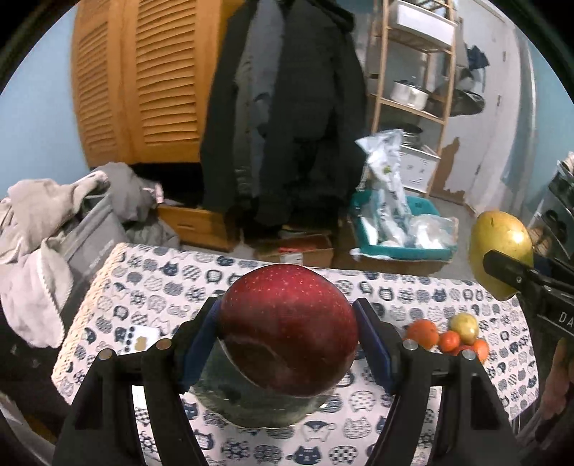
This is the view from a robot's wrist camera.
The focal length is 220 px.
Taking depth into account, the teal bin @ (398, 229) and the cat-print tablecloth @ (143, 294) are 0.694 m apart.
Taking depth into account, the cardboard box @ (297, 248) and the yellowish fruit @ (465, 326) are 0.627 m apart.
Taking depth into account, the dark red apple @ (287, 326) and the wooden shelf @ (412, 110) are 0.850 m apart.
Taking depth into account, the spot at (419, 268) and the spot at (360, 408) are 0.499 m apart.
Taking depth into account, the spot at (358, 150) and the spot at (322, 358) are 0.593 m apart.
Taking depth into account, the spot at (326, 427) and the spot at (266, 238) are 0.723 m apart.
